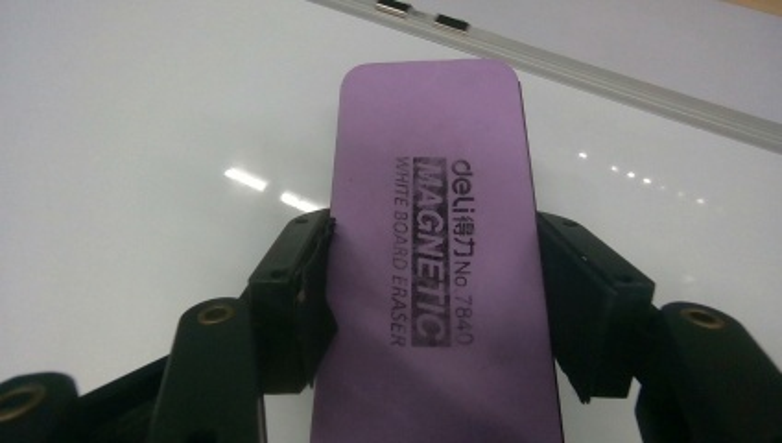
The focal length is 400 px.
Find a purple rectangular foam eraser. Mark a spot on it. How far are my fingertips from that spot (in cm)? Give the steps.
Where the fingertips would meet: pixel (422, 244), depth ≈ 11.2 cm
Purple rectangular foam eraser: pixel (436, 373), depth ≈ 7.6 cm
Forward = object depth - fingertip depth = 7.6 - 11.2 = -3.6 cm
Right of the fingertips ≈ 0.0 cm
Down from the fingertips ≈ 2.2 cm
Distance = sqrt(forward^2 + right^2 + down^2) = sqrt((-3.6)^2 + 0.0^2 + 2.2^2) = 4.2 cm
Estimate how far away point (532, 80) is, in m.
0.198
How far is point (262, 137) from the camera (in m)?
0.179
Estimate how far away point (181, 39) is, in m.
0.205
